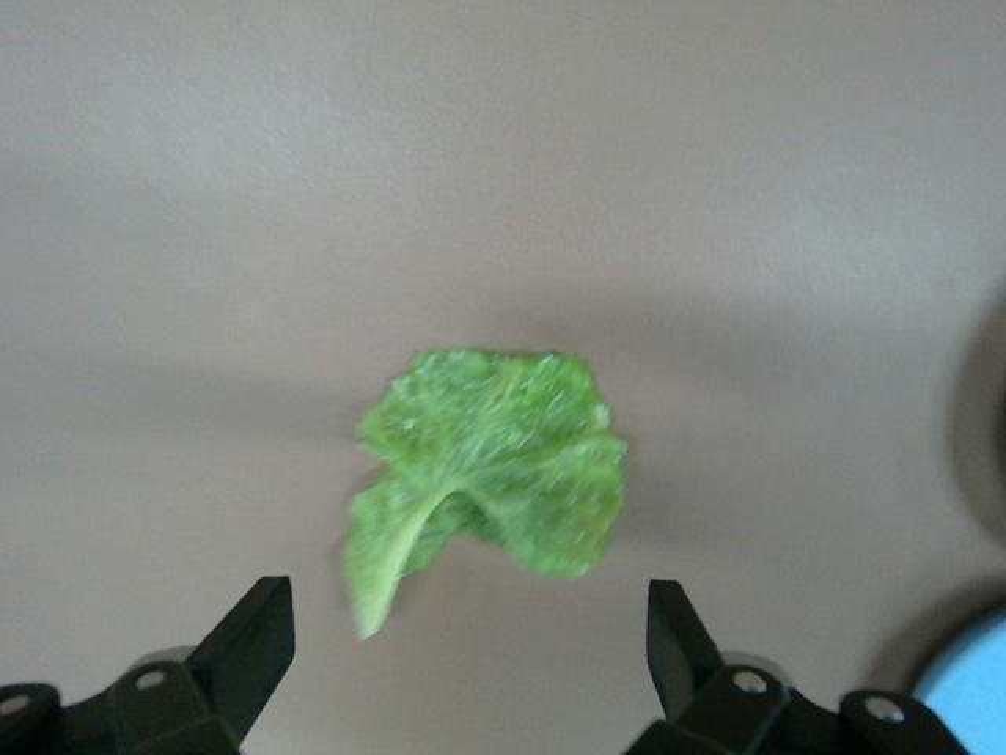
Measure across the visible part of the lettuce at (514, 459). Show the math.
True span ≈ 13.9 cm
Endpoints: (350, 507), (612, 432)
Span in the image = √((612 − 350)² + (507 − 432)²) = 273 px
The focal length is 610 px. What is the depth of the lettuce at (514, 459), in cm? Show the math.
Depth = focal length × true span / span in the image = 610 × 13.9 / 273 = 31.1 cm
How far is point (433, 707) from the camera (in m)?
0.351
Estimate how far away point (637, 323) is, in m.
0.298
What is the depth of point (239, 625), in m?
0.125
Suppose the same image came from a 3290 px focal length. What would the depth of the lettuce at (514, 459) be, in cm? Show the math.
Depth = focal length × true span / span in the image = 3290 × 13.9 / 273 = 167.5 cm
